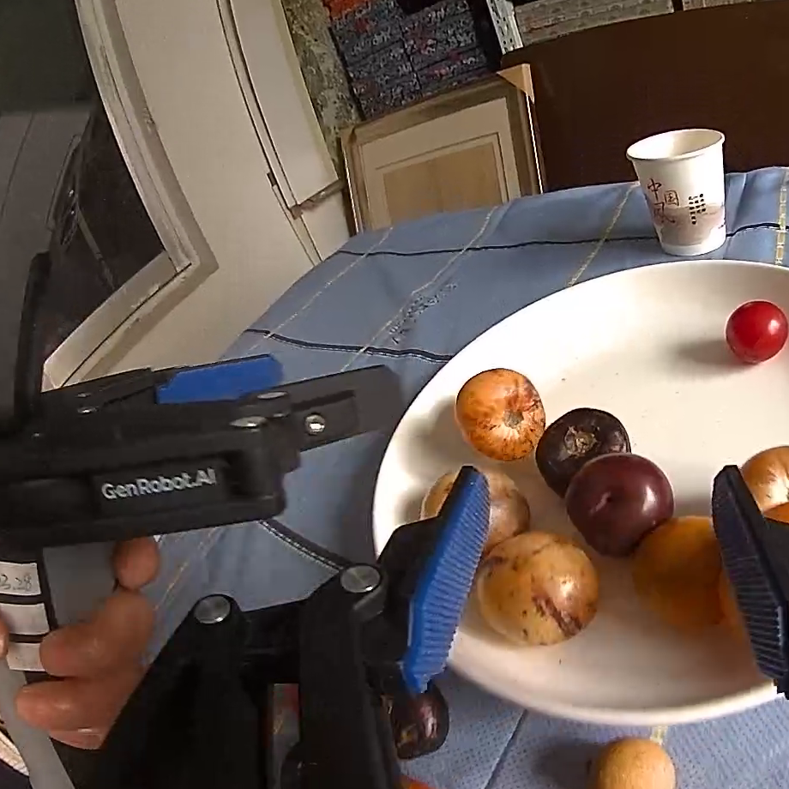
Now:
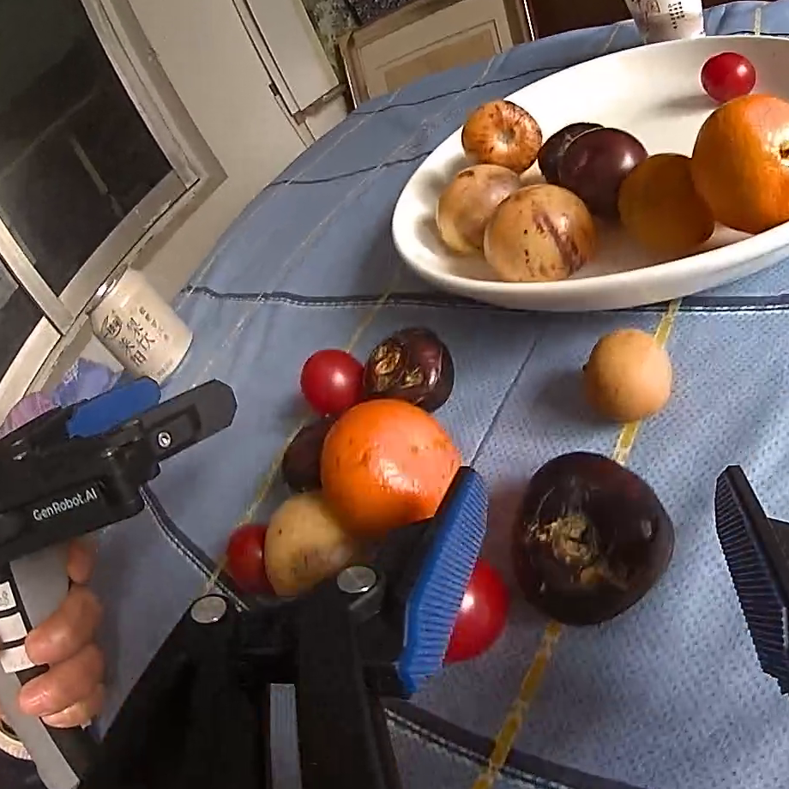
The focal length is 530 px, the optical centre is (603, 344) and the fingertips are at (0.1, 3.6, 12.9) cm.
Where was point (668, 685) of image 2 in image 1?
out of view
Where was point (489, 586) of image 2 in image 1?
out of view
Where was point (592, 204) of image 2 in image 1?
[600, 552]
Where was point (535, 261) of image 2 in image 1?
[534, 637]
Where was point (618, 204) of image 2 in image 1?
[631, 563]
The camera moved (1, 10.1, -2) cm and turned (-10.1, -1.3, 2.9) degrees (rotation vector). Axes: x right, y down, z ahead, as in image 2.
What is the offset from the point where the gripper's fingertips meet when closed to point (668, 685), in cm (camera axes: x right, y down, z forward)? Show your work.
Match in image 1: out of view, so can't triangulate
Estimated depth: about 11.1 cm
Right of the camera: about 1.6 cm
Down from the camera: about 8.5 cm
Offset = (right, down, depth) - fingertips = (1.6, 8.5, 11.1) - (0.1, 3.6, 12.9) = (1.5, 4.9, -1.8) cm
Between the fingers? no
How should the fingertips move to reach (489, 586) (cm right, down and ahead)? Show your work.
Match in image 1: out of view, so can't triangulate
Estimated depth: about 12.5 cm
Right of the camera: about -3.0 cm
Down from the camera: about 6.3 cm
Offset = (right, down, depth) - fingertips = (-3.0, 6.3, 12.5) - (0.1, 3.6, 12.9) = (-3.1, 2.7, -0.4) cm
Between the fingers? no
